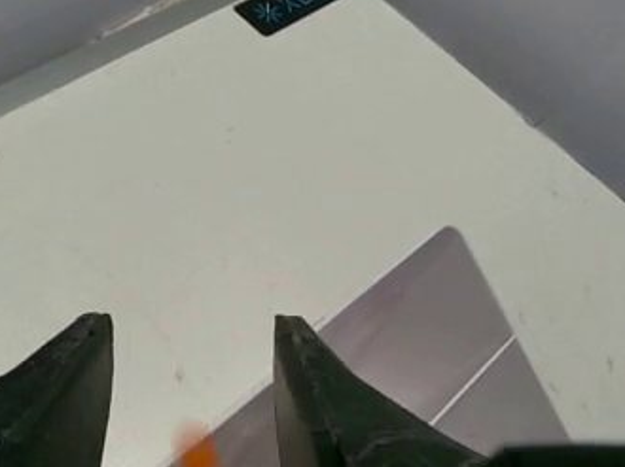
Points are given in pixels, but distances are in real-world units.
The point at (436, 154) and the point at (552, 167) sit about 8.7 centimetres from each other.
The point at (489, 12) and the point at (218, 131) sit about 25.3 centimetres from each other.
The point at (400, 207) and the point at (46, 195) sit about 21.1 centimetres from each other.
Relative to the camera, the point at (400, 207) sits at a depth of 46.5 centimetres.
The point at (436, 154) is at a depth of 50.0 centimetres.
